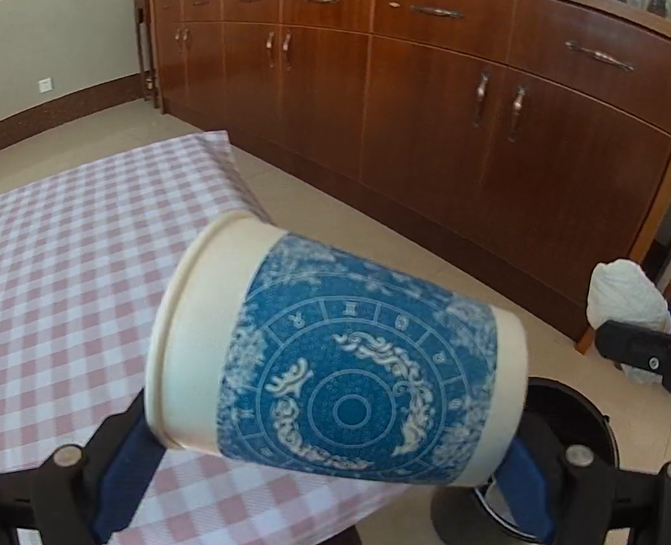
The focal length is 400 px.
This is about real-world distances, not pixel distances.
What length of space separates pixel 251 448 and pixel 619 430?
92.6 cm

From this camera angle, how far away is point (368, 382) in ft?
0.267

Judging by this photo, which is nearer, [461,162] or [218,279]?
[218,279]

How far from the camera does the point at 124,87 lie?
2198 mm

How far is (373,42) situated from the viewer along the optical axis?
894mm

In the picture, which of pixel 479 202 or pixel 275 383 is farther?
pixel 479 202

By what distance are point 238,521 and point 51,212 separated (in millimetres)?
406

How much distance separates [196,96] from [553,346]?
177.0 centimetres

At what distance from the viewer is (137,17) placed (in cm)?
187.8

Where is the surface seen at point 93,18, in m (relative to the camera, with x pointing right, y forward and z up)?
(-1.502, 1.751, 1.596)

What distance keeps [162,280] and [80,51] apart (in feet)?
8.336

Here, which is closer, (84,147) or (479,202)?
(479,202)

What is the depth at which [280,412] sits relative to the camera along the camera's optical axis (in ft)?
0.264

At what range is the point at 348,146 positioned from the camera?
1.138 m

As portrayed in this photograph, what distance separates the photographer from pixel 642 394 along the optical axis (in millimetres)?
729

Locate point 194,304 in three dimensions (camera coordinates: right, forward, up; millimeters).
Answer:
(-31, 82, -7)

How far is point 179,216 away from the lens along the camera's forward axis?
0.372 metres

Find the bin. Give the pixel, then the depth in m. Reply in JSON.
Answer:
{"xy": [578, 409], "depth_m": 0.470}

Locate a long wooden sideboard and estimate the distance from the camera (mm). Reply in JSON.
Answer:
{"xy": [429, 73], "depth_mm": 834}
